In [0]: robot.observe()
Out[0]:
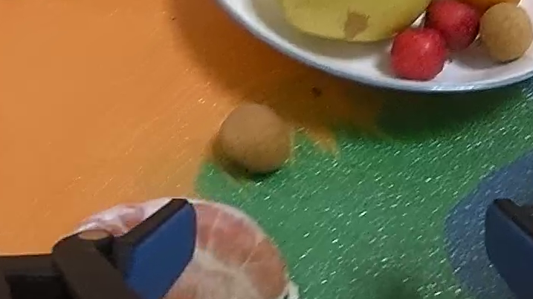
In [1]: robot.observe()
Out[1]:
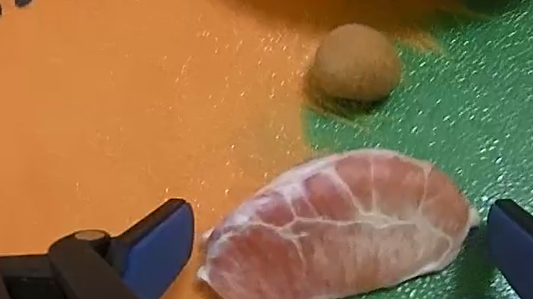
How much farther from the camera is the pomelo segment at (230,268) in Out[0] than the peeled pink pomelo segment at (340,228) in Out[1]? 28 mm
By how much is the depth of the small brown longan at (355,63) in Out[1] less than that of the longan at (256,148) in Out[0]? 30 mm
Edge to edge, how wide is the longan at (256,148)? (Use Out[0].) 28 mm
